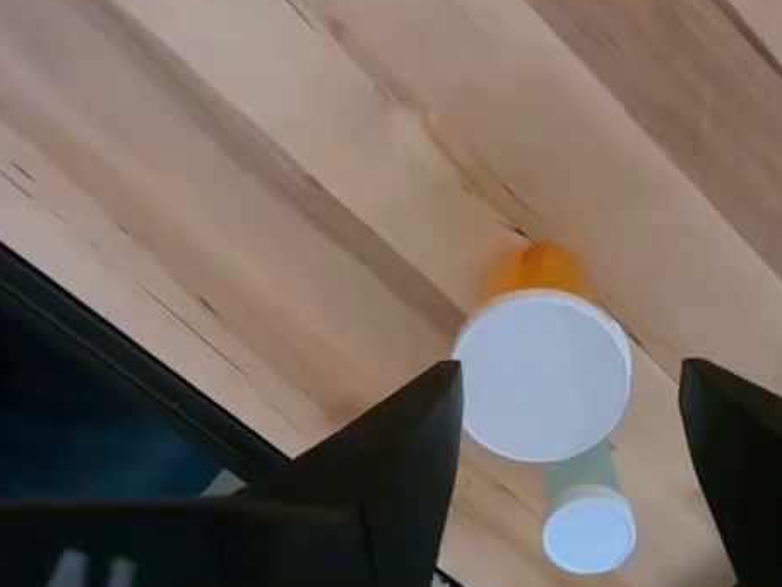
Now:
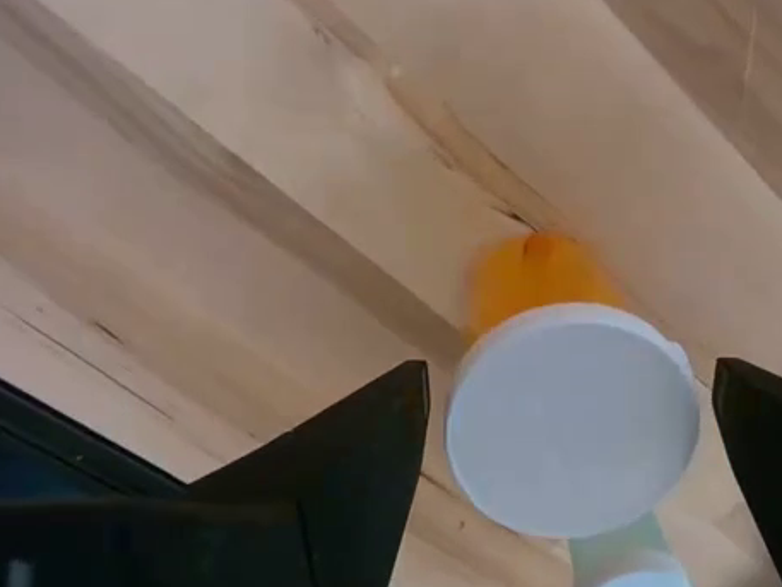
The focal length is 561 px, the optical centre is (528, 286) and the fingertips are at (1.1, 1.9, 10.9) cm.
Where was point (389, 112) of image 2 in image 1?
[426, 148]
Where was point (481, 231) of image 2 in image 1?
[490, 241]
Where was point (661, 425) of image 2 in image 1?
[601, 375]
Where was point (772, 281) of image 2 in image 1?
[727, 292]
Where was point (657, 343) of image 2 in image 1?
[600, 320]
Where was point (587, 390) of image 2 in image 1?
[547, 346]
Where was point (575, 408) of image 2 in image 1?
[539, 359]
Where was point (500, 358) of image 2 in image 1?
[487, 328]
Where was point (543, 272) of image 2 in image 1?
[536, 274]
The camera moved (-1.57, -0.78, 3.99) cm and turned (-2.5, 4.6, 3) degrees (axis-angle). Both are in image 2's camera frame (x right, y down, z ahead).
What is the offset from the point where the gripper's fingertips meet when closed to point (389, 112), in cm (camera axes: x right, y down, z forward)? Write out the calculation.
Match in image 1: (426, 148)
Lens distortion: small, but the point shifts too little to triangulate reliably
Estimated depth ~ 13.8 cm
Right of the camera = (x - centre x) * depth / focal length = (389 - 528) * 13.8 / 561 = -3.4 cm
Down from the camera = (y - centre y) * depth / focal length = (112 - 286) * 13.8 / 561 = -4.3 cm
From the fingertips = (right, down, depth) - fingertips = (-3.4, -4.3, 13.8) - (1.1, 1.9, 10.9) = (-4.5, -6.2, 2.9) cm
Would closing now pinch that exact spot? no
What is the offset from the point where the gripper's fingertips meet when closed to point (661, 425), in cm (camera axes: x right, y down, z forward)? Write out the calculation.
Match in image 1: (601, 375)
Lens distortion: small
Without the rotation = (601, 375) rotated by (2.5, -4.6, -3) degrees = (559, 347)
Disparity in x = 559 - 661 = -102 px
Pixels from centre = 559 - 528 = 31 px
Depth = (focal length * move right - pixels from centre * move ahead) / disparity = (561 * (-1.57) - 31 * 3.99) / (-102) = (-880.77 - 123.69) / (-102) = -1004.46 / (-102) = 9.8 cm
Right of the camera = (x - centre x) * depth / focal length = (661 - 528) * 9.8 / 561 = 2.3 cm
Down from the camera = (y - centre y) * depth / focal length = (425 - 286) * 9.8 / 561 = 2.4 cm
From the fingertips = (right, down, depth) - fingertips = (2.3, 2.4, 9.8) - (1.1, 1.9, 10.9) = (1.2, 0.5, -1.1) cm
Would closing now pinch that exact spot? yes
